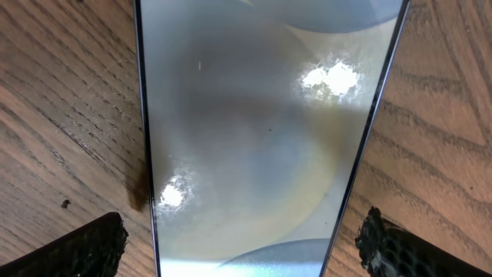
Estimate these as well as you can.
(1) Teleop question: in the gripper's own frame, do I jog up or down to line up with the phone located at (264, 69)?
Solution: up
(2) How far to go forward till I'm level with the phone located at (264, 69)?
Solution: ~1.0 cm
